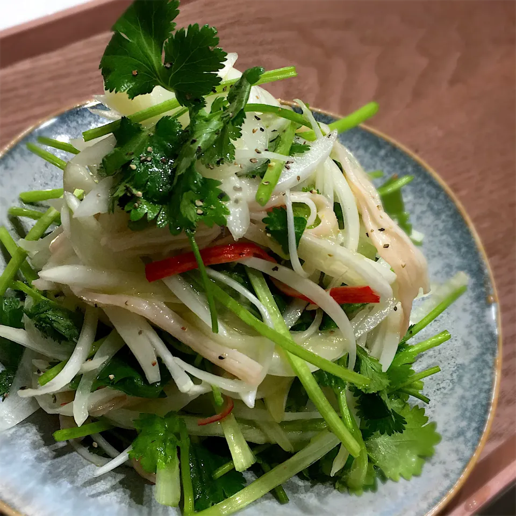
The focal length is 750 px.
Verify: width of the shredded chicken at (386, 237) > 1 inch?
nope

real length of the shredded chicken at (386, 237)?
2.6 inches

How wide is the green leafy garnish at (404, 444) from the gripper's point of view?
0.9 inches

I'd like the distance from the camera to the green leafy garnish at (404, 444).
10.2 inches

